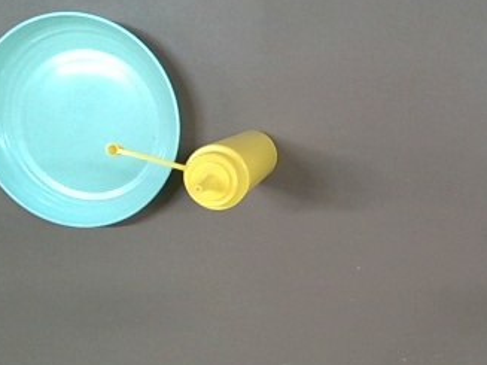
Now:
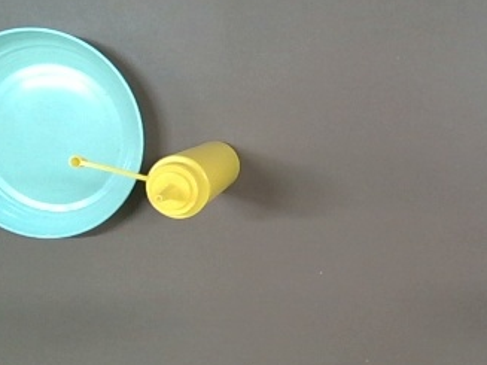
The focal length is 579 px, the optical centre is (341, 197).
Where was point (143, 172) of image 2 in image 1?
[180, 160]
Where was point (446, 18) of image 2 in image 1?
out of view
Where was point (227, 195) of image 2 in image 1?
[263, 186]
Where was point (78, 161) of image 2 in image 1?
[114, 149]
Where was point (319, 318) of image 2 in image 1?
[356, 314]
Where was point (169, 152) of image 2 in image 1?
[205, 141]
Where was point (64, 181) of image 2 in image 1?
[99, 169]
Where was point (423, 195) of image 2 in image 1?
[467, 190]
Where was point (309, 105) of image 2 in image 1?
[349, 93]
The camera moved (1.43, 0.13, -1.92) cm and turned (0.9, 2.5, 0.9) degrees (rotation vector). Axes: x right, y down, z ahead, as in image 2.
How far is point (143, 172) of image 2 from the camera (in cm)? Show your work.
In image 1: (180, 160)
Lens distortion: small
With the camera's turn undone = (180, 160) rotated by (-0.9, -2.5, -0.9) degrees = (152, 171)
Disparity in x = 152 - 143 = 9 px, too small to triangulate
Depth ≈ 57.0 cm
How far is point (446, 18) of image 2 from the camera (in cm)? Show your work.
In image 1: out of view, so can't triangulate
Depth ≈ 53.8 cm
